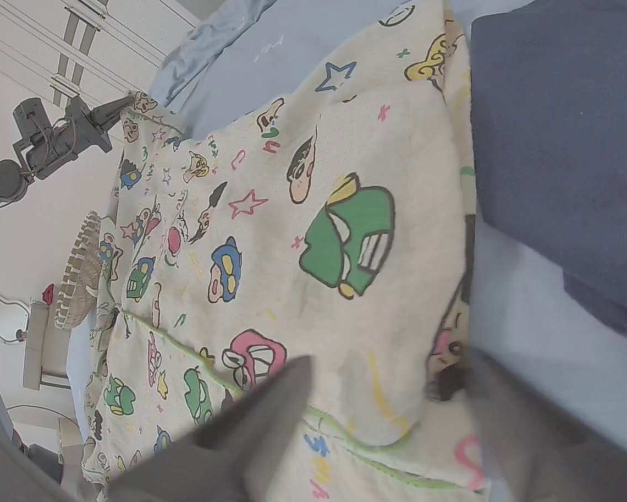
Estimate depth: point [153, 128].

15.9 inches

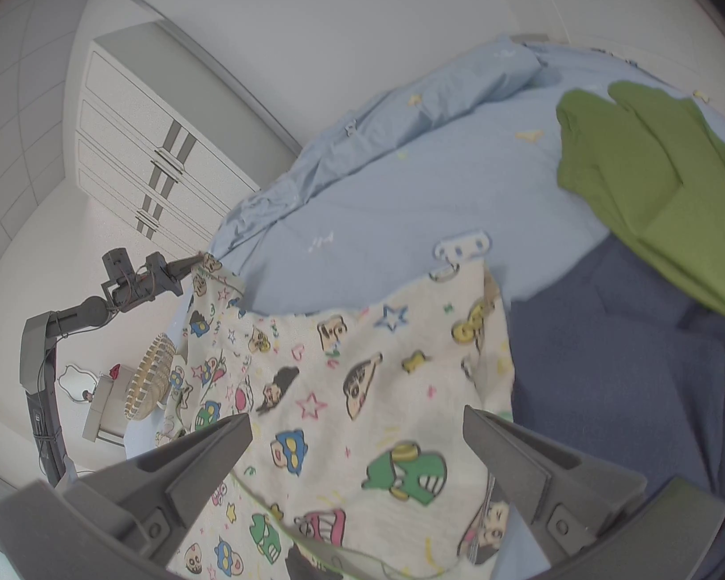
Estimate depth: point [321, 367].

7.2 inches

